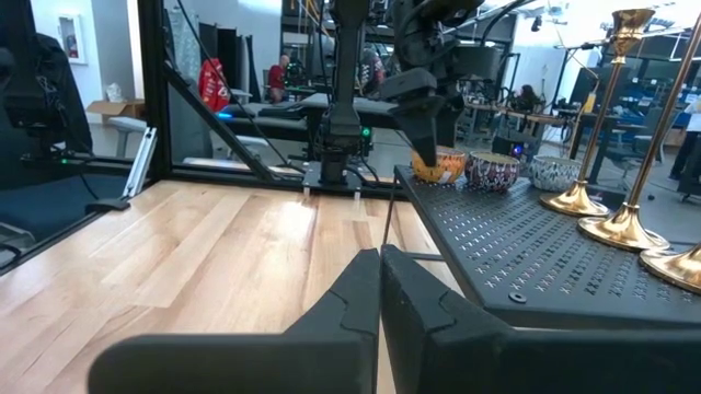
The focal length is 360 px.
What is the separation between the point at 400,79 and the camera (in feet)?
1.19

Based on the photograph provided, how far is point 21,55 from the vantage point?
0.78 metres

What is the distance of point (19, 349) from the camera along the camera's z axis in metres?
0.30

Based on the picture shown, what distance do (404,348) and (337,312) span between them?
0.03m

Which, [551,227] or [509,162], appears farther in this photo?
[509,162]

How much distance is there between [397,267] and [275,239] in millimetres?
469

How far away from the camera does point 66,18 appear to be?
2.77 metres

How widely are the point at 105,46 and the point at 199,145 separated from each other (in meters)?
2.97

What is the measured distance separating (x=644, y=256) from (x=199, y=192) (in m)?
0.68

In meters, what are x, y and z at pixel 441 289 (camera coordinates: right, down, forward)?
(0.019, 0.019, 0.074)

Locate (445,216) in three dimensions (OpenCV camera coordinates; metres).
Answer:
(0.085, 0.016, 0.322)

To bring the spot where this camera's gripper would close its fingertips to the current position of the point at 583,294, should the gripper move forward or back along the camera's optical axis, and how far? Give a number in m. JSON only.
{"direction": "forward", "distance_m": 0.104}

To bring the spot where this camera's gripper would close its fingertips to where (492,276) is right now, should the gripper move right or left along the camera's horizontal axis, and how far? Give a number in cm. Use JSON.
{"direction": "right", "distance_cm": 7.9}

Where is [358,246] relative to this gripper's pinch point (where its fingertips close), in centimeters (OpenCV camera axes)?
(0.1, 5.5, 43.3)

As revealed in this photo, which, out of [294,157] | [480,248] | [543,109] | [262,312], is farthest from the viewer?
[543,109]

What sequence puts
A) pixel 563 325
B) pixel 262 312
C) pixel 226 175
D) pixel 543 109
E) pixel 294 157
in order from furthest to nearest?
1. pixel 543 109
2. pixel 294 157
3. pixel 226 175
4. pixel 262 312
5. pixel 563 325

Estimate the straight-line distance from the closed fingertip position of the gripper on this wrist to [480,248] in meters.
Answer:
0.18

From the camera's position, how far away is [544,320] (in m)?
0.19

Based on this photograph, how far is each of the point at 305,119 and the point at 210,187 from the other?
698 millimetres

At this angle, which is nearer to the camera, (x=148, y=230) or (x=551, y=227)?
(x=551, y=227)

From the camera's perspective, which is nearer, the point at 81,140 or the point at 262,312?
the point at 262,312

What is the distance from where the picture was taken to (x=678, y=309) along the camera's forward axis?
20.9 centimetres

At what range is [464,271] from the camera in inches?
8.88

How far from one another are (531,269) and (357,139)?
0.52 metres

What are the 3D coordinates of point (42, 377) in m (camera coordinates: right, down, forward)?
(-0.242, 0.140, 0.276)

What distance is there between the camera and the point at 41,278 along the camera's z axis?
0.39 meters

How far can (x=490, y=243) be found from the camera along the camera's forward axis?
0.897 ft
